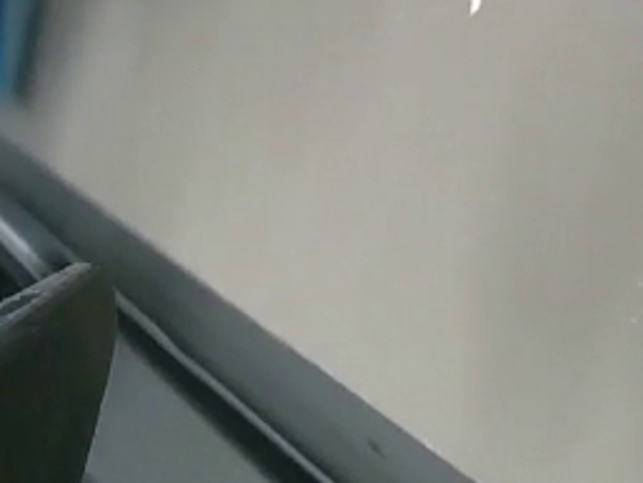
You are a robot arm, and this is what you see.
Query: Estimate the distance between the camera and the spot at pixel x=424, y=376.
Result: 26.6 cm.
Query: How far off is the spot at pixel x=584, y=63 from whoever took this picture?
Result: 22.5 cm.
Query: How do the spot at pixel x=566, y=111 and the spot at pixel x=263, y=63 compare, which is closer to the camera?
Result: The spot at pixel x=566, y=111.
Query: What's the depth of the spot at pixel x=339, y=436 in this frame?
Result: 30.1 cm.
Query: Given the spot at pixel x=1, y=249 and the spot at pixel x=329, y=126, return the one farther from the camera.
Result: The spot at pixel x=1, y=249.
